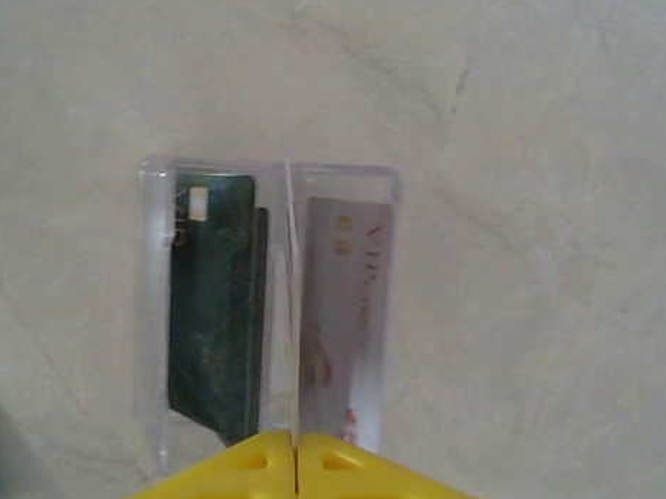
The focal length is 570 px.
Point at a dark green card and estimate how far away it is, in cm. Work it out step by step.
Location: (219, 239)
Edges: (210, 429), (222, 174)
Size in pixels = sqrt((222 - 210)^2 + (429 - 174)^2) = 255 px
True size ≈ 9.5 cm
Depth = focal length * true size / size in pixels = 570 * 9.5 / 255 = 21.2 cm
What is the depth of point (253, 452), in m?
0.083
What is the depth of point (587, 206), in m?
0.225
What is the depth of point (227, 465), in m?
0.078
